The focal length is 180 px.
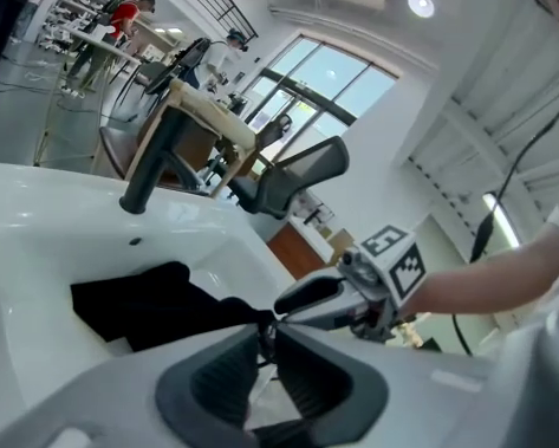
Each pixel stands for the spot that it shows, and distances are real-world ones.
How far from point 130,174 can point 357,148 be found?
429.8 cm

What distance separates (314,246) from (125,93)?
3173mm

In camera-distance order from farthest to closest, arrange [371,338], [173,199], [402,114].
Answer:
[402,114] → [173,199] → [371,338]

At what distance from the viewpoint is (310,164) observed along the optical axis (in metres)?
1.02

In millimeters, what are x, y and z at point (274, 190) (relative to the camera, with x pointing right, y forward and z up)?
(-27, 1087, 203)

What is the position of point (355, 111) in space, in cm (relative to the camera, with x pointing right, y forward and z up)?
(194.4, 408.1, 285.0)

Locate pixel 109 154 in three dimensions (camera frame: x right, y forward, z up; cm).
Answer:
(-50.0, 38.6, 22.5)

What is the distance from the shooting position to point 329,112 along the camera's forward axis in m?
4.30

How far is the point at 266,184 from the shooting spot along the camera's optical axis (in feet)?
3.16

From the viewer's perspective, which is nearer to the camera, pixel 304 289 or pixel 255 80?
pixel 304 289

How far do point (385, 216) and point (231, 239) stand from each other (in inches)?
152.28

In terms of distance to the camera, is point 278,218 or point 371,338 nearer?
point 371,338

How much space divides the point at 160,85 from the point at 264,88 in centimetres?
450.1

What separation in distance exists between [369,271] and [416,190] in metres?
4.28

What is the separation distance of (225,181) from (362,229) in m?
3.57

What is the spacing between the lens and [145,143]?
0.34 meters

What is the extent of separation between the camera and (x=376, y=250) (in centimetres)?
21.4

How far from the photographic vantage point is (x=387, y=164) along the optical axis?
3.56m

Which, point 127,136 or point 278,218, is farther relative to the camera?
point 278,218

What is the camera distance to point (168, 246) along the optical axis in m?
0.31

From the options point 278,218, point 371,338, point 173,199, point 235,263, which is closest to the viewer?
point 371,338

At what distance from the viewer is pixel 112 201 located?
8.58 inches

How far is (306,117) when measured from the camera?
4.52 metres
